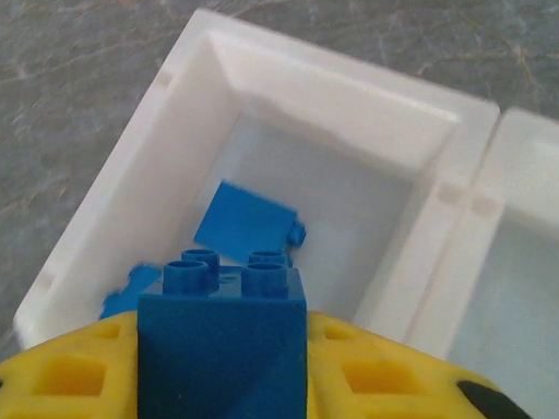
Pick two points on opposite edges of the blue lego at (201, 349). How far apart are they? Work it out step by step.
Actual span ≈ 3.0 cm
Edge pixels: (139, 349), (306, 349)
Span in pixels = 306 − 139 = 167 px
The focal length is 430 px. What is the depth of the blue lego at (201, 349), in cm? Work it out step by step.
Distance from the camera = focal length × actual span / span in pixels = 430 × 3.0 / 167 = 7.7 cm
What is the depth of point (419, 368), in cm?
6.7
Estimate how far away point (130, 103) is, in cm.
26.4
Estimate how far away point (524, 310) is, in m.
0.185
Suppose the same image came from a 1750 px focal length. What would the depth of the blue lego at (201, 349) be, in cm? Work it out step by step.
Distance from the camera = focal length × actual span / span in pixels = 1750 × 3.0 / 167 = 31.4 cm
